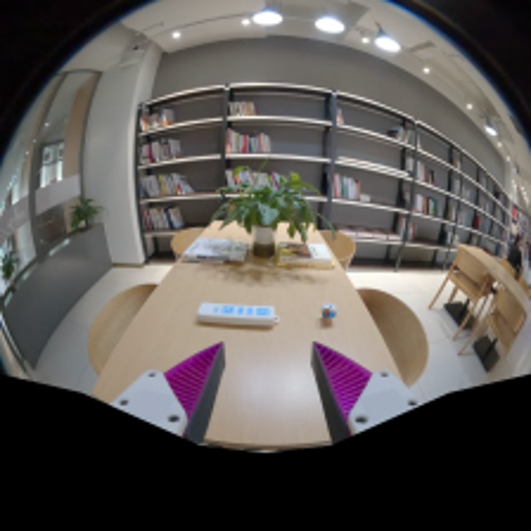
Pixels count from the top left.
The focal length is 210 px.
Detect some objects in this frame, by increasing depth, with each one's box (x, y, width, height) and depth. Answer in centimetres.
1. white power strip: [197, 303, 83, 24]; 49.4 cm
2. small blue toy figurine: [322, 303, 15, 15]; 50.3 cm
3. wooden chair: [358, 289, 71, 97]; 53.7 cm
4. wooden chair: [88, 284, 68, 91]; 55.1 cm
5. green potted plant: [211, 173, 123, 85]; 65.9 cm
6. book: [277, 242, 57, 26]; 82.3 cm
7. book: [180, 237, 69, 26]; 84.1 cm
8. wooden chair: [171, 228, 33, 33]; 115.8 cm
9. wooden chair: [320, 230, 36, 40]; 120.0 cm
10. black metal bookshelf: [135, 83, 375, 187]; 179.5 cm

